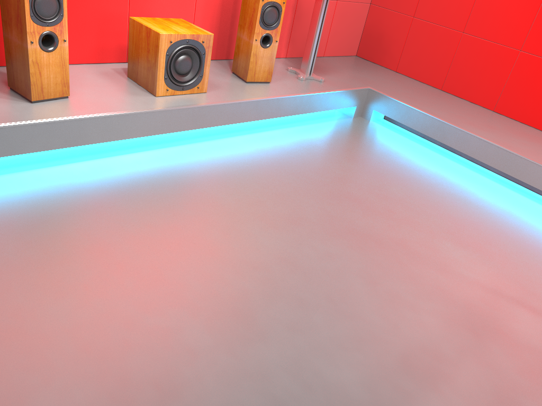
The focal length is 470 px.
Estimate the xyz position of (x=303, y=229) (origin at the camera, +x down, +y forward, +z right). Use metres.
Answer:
(0.13, 2.27, 0.16)

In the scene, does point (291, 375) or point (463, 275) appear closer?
point (291, 375)

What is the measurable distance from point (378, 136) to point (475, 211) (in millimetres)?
1052

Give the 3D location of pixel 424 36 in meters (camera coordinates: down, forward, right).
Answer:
(-1.48, 4.19, 1.37)

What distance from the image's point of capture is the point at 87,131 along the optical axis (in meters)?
2.34

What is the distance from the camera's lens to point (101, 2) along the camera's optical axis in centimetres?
285

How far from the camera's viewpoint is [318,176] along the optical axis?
2.80 metres

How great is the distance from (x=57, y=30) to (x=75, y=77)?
505mm

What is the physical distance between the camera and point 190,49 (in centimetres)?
271

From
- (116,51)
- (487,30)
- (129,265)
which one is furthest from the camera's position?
(487,30)

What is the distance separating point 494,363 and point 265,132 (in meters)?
2.04

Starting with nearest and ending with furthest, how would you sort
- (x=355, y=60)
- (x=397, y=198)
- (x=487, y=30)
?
(x=397, y=198) < (x=487, y=30) < (x=355, y=60)

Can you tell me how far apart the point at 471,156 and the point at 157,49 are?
2.22 meters

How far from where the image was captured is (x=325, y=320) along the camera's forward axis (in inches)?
69.5

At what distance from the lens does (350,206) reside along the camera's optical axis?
2.56 meters

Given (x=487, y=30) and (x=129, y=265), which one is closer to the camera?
(x=129, y=265)

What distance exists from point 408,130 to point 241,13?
5.36 ft

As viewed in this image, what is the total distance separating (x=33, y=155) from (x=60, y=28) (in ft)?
2.10

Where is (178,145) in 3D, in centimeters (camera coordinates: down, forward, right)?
(-35, 281, -55)

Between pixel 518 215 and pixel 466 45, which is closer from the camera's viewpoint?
pixel 518 215

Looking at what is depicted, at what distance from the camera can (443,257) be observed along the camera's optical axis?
229cm

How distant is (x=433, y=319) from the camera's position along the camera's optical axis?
6.20ft

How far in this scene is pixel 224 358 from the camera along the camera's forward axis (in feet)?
5.01
